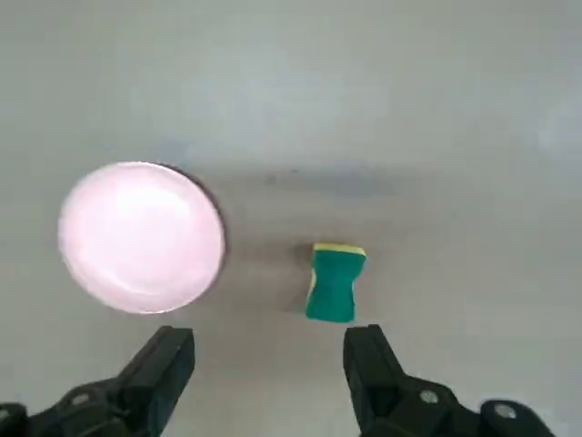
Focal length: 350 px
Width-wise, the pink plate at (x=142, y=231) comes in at 21.4 centimeters.
